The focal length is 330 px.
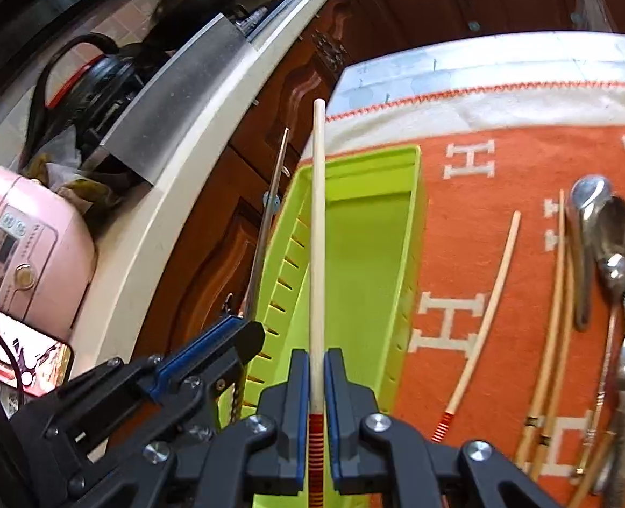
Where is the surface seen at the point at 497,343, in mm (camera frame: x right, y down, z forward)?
(117, 55, 179)

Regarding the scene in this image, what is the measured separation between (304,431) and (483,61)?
0.435 meters

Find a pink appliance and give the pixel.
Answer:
(23, 246)

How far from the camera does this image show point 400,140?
0.318 meters

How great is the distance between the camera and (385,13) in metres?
0.840

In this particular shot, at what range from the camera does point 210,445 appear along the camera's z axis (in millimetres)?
67

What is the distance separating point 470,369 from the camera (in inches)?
7.05

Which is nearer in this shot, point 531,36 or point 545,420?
point 545,420

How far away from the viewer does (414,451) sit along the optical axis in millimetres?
65

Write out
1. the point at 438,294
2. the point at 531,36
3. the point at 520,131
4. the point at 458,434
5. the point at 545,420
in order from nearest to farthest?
the point at 545,420, the point at 458,434, the point at 438,294, the point at 520,131, the point at 531,36

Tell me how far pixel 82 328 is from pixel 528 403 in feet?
1.423

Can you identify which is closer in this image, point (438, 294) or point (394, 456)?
point (394, 456)

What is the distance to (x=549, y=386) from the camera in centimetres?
14.5

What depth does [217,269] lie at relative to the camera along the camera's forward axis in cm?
42.4

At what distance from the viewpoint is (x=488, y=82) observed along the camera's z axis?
0.972ft

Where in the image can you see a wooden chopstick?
(316, 235)

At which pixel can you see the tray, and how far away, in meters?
[367,278], 0.257 meters

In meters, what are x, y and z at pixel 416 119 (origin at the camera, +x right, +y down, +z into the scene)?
(0.111, -0.146, 0.321)

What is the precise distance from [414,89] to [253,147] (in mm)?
248

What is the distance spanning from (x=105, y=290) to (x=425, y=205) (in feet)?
1.113
